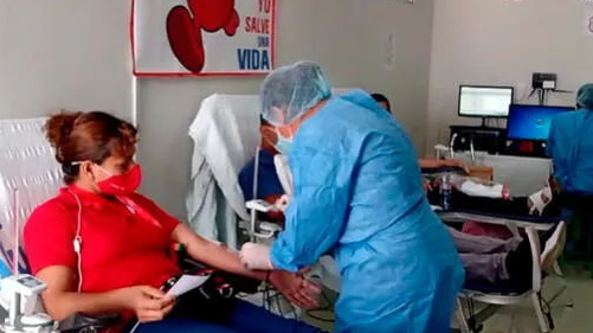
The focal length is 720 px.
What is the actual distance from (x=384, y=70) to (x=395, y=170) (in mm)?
3329

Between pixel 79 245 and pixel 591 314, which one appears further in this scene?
pixel 591 314

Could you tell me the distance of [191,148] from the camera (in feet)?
10.7

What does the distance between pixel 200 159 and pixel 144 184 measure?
0.94ft

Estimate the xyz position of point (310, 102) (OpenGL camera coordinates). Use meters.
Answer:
(0.04, 0.19, -2.14)

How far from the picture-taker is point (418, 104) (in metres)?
5.94

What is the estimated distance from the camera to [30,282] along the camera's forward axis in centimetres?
150

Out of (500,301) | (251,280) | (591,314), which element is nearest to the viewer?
(251,280)

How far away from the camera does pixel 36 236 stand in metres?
1.77

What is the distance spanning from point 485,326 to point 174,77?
1.75m

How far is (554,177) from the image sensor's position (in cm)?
482

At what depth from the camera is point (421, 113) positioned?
6.03 meters

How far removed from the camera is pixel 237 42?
346cm

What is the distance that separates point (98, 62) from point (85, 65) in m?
0.07

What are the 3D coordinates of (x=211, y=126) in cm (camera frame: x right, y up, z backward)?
(-37, 17, -309)

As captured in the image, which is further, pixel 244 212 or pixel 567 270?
pixel 567 270

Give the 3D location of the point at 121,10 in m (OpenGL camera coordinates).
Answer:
(-0.67, 0.60, -2.74)

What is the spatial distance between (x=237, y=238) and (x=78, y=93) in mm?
1051

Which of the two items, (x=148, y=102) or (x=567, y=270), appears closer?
(x=148, y=102)

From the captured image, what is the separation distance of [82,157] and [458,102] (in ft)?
14.6

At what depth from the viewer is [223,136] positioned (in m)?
3.12

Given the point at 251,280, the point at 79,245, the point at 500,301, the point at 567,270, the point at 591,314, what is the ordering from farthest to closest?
the point at 567,270
the point at 591,314
the point at 500,301
the point at 251,280
the point at 79,245

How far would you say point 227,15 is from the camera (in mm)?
3354
